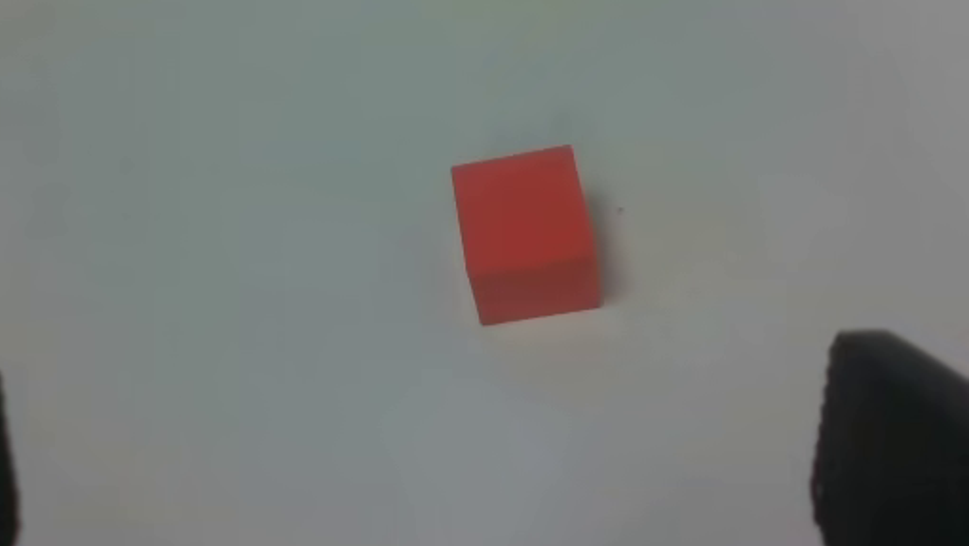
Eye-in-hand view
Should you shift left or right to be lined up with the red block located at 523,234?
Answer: right
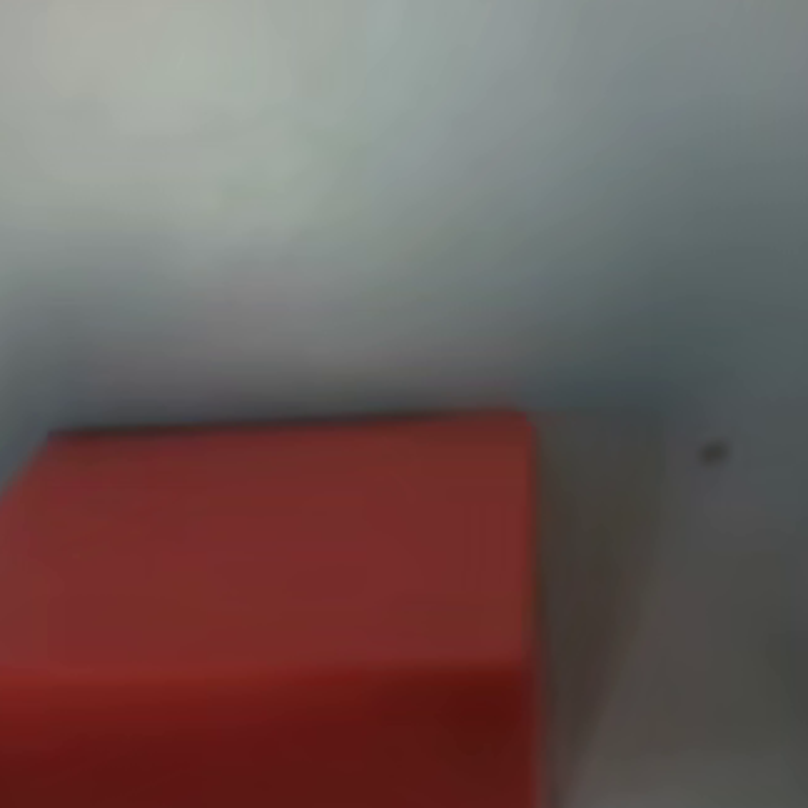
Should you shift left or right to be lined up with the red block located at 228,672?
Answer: left
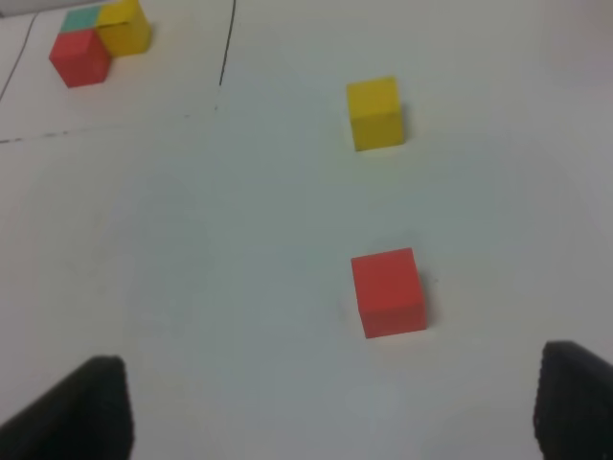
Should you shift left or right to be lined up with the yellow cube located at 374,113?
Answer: right
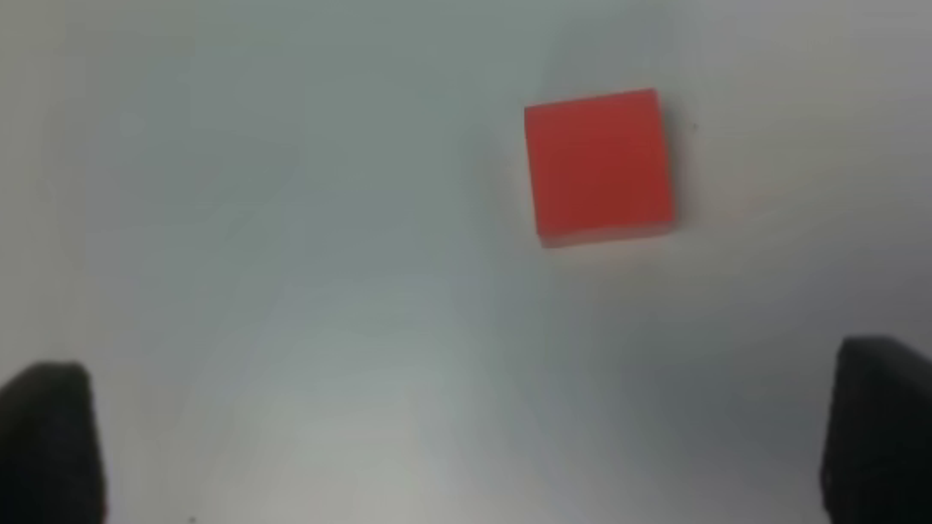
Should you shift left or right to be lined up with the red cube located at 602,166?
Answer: right
